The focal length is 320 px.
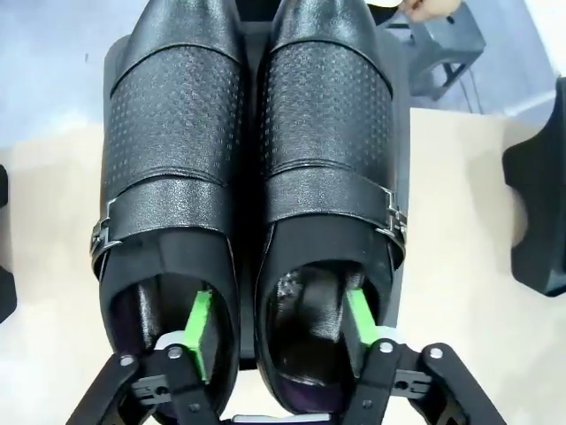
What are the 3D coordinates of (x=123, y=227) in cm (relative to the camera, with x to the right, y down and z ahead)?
(-6.6, 0.4, 12.3)

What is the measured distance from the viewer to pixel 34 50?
97.7cm

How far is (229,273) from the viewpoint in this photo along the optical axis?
0.126 m

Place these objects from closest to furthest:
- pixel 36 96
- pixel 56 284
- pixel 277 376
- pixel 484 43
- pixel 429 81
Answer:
pixel 277 376 < pixel 56 284 < pixel 484 43 < pixel 36 96 < pixel 429 81

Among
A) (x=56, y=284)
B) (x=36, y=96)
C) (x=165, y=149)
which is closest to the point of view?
(x=165, y=149)

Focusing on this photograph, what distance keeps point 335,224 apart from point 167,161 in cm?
7.4

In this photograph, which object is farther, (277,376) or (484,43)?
(484,43)

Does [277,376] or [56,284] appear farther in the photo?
[56,284]

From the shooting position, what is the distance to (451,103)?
1.253 meters

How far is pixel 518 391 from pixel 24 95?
1.760 metres

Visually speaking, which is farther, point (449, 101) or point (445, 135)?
point (449, 101)

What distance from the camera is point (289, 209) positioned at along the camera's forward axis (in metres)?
0.128

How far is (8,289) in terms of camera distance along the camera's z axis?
0.837 ft

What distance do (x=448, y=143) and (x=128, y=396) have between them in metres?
0.373

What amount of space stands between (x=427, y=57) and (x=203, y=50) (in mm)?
1013

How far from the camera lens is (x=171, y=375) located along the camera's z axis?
89mm

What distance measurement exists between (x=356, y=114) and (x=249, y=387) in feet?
0.896

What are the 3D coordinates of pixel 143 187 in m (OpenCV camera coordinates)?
(-0.058, -0.013, 0.125)

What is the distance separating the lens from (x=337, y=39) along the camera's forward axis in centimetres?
14.3

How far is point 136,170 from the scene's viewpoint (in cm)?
12.8

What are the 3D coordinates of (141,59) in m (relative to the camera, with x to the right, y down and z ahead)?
(-0.071, -0.079, 0.137)

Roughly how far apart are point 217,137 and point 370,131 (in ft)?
0.228

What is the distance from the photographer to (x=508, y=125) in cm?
34.6
